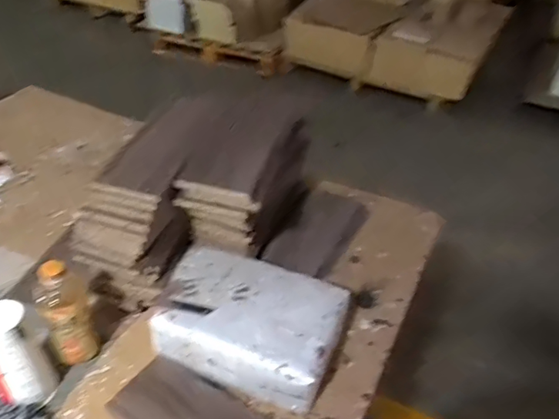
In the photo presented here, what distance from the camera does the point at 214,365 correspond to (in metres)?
0.726

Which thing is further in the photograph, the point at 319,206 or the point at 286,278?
the point at 319,206

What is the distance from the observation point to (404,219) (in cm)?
111.5

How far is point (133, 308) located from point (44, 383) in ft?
0.621

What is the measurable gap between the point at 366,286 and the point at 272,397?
0.398 m

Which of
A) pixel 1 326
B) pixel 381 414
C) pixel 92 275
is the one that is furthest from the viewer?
pixel 381 414

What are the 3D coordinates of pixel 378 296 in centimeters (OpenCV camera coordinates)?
(18.7, 16.7, 96.1)

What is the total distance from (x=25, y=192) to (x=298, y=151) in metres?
0.619

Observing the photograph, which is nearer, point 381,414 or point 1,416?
point 1,416

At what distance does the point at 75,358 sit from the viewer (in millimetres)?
757

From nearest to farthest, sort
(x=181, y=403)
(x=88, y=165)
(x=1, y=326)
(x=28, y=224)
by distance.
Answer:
(x=1, y=326)
(x=181, y=403)
(x=28, y=224)
(x=88, y=165)

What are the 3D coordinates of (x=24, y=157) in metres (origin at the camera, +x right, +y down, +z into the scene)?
(-0.667, -0.137, 1.266)

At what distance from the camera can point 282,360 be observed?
2.270 ft

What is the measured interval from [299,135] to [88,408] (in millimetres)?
618

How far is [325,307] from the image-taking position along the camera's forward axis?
0.777m

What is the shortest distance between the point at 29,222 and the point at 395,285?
30.07 inches

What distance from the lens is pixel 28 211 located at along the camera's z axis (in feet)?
3.385

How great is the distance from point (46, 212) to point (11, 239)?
0.091 meters

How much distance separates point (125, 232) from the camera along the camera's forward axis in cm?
75.5

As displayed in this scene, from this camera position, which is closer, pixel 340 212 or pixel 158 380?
pixel 158 380

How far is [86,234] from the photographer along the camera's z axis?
2.539 feet

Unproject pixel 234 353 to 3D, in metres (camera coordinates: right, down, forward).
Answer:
(-0.064, 0.207, 0.704)

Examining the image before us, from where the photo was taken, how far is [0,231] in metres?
1.004
